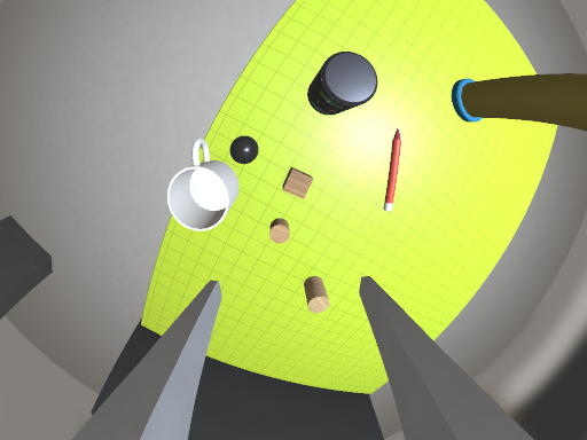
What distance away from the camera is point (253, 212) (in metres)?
0.385

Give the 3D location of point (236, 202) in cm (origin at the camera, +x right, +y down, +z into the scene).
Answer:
(-9.4, -2.9, 37.7)

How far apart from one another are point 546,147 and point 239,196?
0.862 metres

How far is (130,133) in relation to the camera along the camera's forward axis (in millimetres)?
1055

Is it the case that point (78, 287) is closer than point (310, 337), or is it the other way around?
point (310, 337)

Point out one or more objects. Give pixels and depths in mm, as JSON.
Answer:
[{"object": "block", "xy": [297, 182], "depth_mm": 339}, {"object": "can", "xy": [342, 84], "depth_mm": 217}, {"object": "marker", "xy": [392, 171], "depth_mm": 363}, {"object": "cylinder", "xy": [279, 230], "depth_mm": 366}, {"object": "ball", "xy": [244, 149], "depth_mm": 309}, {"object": "mug", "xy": [202, 191], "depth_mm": 363}]

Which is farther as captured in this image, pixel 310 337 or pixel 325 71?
pixel 310 337

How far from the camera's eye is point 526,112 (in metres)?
0.185

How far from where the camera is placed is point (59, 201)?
3.679ft

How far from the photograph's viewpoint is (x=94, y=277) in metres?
1.353

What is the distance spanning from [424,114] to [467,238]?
0.307m

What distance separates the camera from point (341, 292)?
0.456m

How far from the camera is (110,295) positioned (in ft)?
4.635

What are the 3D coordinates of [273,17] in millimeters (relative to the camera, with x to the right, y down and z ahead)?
(-107, -1076, 911)

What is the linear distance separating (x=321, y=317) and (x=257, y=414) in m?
0.309

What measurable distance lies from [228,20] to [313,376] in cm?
160.6

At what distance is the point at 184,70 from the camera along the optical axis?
974 millimetres

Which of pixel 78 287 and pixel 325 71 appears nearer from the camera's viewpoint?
pixel 325 71
